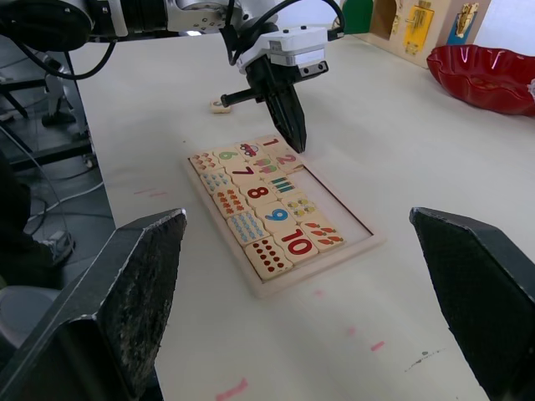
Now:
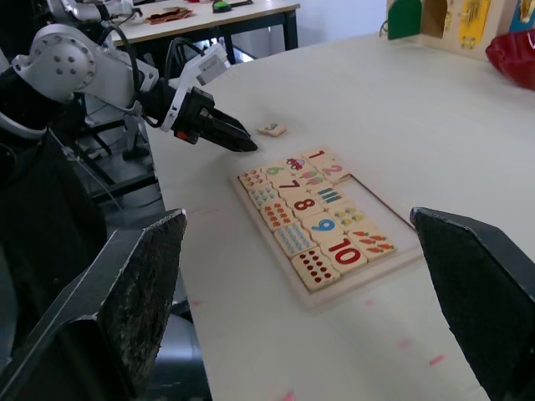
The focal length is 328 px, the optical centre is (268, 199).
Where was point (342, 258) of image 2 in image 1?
[294, 248]
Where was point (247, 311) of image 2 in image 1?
[198, 300]
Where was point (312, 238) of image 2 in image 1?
[265, 227]
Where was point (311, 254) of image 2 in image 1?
[264, 243]
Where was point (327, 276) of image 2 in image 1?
[280, 265]
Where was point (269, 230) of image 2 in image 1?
[222, 217]
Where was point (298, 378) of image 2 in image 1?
[251, 367]
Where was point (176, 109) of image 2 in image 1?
moved
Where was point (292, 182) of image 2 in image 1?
[246, 169]
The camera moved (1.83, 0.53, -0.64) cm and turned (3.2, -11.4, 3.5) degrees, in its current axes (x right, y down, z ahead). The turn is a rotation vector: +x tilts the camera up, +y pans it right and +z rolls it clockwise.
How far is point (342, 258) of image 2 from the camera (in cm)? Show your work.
Same point in image 1: (294, 248)
Lens distortion: small
Without the rotation = (294, 248) rotated by (-3.2, 11.4, -3.5) degrees = (366, 265)
Parallax in x = 366 - 342 = 24 px
Pixels from centre = 366 - 268 = 98 px
Depth = (focal length · move right - pixels from centre · move ahead) / parallax = (328 · 1.83 - 98 · (-0.64)) / 24 = (600.24 - (-62.72)) / 24 = 662.96 / 24 = 27.6 cm
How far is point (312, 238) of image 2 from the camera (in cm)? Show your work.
Same point in image 1: (265, 227)
Lens distortion: small
Without the rotation = (265, 227) rotated by (-3.2, 11.4, -3.5) degrees = (334, 244)
Parallax in x = 334 - 312 = 22 px
Pixels from centre = 334 - 268 = 66 px
Depth = (focal length · move right - pixels from centre · move ahead) / parallax = (328 · 1.83 - 66 · (-0.64)) / 22 = (600.24 - (-42.24)) / 22 = 642.48 / 22 = 29.2 cm
